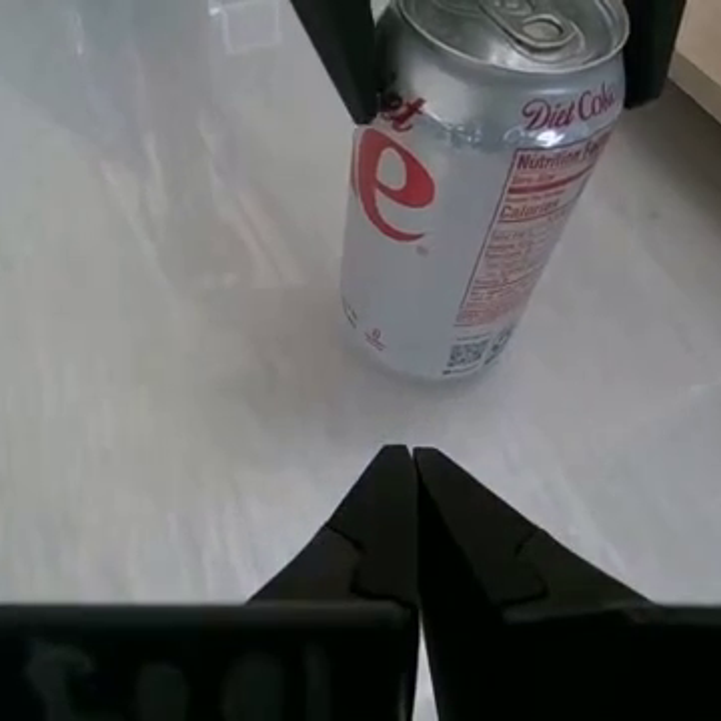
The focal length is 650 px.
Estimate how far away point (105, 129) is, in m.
0.30
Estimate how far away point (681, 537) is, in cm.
21.6
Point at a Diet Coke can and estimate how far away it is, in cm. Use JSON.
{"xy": [481, 181], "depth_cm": 14.7}
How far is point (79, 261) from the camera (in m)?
0.26
